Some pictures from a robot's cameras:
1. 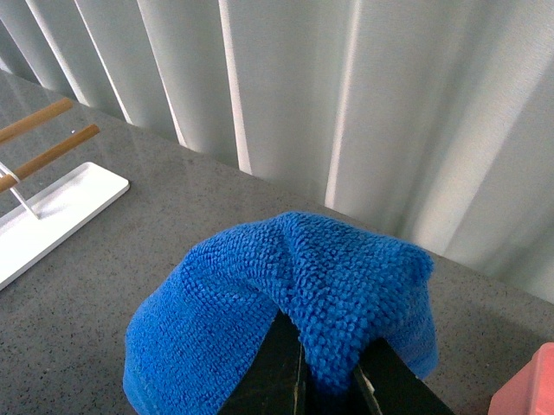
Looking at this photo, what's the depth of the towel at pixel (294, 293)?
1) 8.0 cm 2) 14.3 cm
1
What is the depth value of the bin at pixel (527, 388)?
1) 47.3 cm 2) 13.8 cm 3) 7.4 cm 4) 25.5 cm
4
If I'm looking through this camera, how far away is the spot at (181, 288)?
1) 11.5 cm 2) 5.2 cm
1
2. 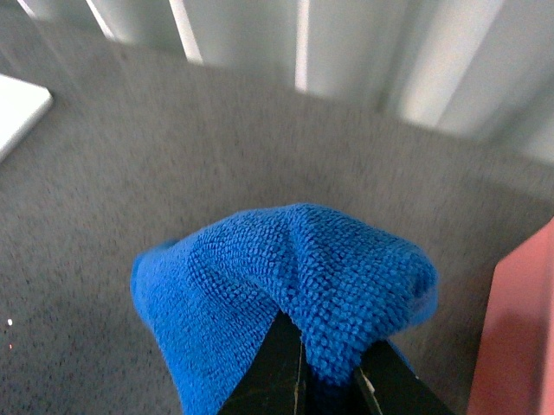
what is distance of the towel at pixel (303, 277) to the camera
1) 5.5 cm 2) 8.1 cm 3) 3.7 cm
2
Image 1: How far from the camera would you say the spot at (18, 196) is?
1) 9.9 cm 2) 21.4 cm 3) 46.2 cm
3
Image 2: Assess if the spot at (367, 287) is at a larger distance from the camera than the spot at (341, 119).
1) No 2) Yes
1
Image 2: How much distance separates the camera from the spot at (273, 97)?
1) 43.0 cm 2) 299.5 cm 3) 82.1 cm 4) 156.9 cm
1
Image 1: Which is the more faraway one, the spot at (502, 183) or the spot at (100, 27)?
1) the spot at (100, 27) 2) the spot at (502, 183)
1
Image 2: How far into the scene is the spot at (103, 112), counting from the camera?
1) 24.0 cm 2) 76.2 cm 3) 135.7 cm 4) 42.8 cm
4
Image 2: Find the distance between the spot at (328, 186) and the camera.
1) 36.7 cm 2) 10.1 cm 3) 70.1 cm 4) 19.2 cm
1
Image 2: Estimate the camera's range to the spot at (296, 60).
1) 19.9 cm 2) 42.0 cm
2
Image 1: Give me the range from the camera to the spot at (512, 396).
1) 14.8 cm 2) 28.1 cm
2
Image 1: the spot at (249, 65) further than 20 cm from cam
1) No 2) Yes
2
